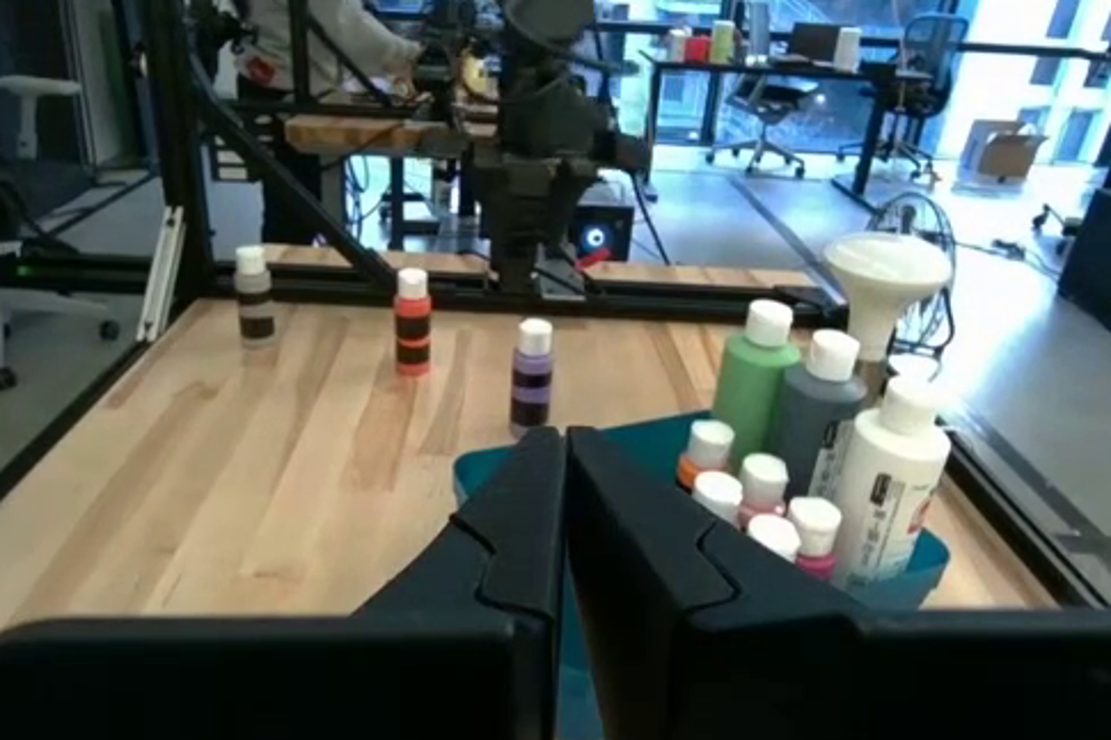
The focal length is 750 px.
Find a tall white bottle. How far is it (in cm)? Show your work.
Position in the image: (894, 461)
Opposite edges: (861, 582), (917, 381)
Size in the image = sqrt((917 - 861)**2 + (582 - 381)**2) = 209 px
Actual size ~ 11.4 cm
Distance from the camera = focal length * actual size / size in the image = 750 * 11.4 / 209 = 40.9 cm
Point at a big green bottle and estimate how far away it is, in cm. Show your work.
Position in the image: (763, 353)
Opposite edges: (720, 370), (778, 393)
Size in the image = sqrt((778 - 720)**2 + (393 - 370)**2) = 62 px
Actual size ~ 3.9 cm
Distance from the camera = focal length * actual size / size in the image = 750 * 3.9 / 62 = 47.2 cm
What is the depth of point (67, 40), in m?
3.29
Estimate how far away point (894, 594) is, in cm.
40.7
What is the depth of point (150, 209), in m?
3.27
